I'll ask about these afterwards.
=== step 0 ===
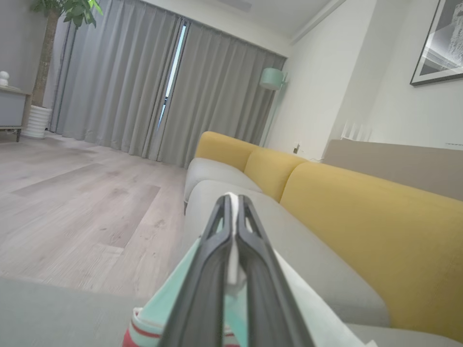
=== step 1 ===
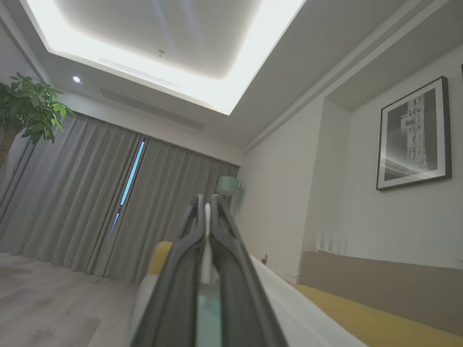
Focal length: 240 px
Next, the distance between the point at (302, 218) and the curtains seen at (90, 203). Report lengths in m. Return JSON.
{"result_m": 2.60}
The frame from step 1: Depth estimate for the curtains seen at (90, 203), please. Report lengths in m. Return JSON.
{"result_m": 2.87}
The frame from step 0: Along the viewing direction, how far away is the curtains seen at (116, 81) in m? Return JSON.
{"result_m": 3.20}
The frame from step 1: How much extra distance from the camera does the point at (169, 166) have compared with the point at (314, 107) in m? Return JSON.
{"result_m": 1.18}
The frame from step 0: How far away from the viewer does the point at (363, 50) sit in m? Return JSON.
{"result_m": 1.76}
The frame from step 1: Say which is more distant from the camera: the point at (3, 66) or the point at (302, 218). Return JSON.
{"result": "point at (3, 66)"}
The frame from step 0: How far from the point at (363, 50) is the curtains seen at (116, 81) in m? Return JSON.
{"result_m": 2.91}
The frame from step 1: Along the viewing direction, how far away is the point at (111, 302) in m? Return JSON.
{"result_m": 1.98}
